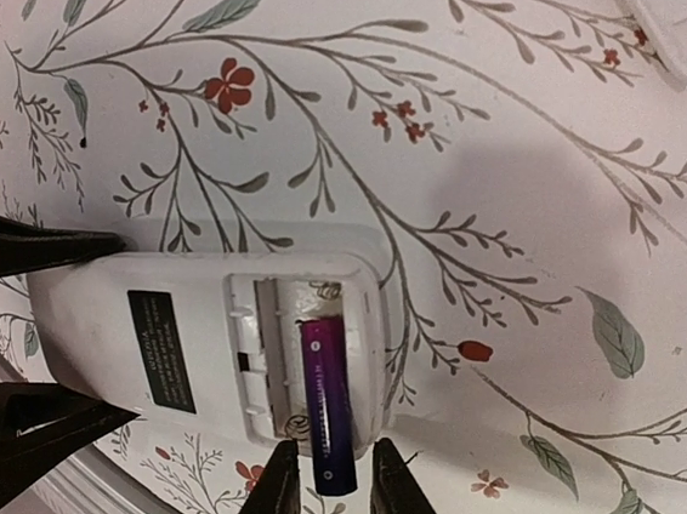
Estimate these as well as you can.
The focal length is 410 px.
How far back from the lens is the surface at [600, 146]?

~7.4 cm

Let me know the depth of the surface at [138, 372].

~11.1 cm

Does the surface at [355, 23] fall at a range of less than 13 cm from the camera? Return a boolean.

true

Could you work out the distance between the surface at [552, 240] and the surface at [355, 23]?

~6.7 cm

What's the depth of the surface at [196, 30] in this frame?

~10.0 cm

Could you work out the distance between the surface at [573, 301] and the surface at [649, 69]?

~5.5 cm

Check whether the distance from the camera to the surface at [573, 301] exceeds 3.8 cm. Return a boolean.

true

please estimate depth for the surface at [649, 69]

~6.6 cm

